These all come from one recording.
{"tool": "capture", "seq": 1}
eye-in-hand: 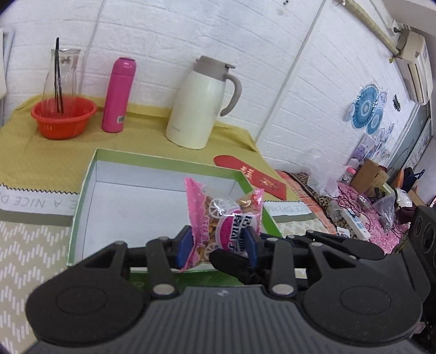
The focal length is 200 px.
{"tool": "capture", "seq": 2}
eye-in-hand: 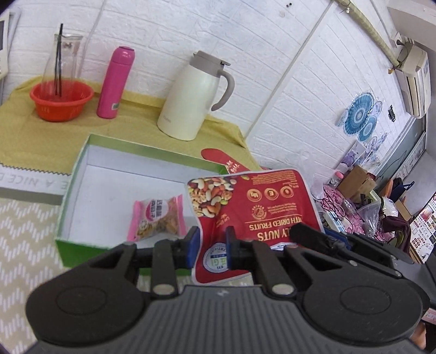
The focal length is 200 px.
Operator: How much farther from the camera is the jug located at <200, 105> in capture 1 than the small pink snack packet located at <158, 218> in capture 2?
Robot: 241 mm.
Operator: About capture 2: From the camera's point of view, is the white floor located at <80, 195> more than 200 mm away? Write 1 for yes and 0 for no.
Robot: 1
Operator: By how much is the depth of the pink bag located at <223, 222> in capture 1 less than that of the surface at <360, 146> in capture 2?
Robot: 1090 mm.
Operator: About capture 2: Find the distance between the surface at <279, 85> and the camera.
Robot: About 696 mm.
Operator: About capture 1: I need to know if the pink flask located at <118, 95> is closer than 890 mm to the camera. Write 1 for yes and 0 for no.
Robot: 1
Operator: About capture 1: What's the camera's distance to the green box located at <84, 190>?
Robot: About 215 mm.
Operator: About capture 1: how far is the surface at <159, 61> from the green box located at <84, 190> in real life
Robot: About 437 mm.
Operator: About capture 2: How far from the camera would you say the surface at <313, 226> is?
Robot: About 176 mm.
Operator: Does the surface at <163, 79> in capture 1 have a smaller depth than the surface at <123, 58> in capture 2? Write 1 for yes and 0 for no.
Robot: 0
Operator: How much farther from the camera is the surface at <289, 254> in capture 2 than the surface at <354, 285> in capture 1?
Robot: 33 mm.
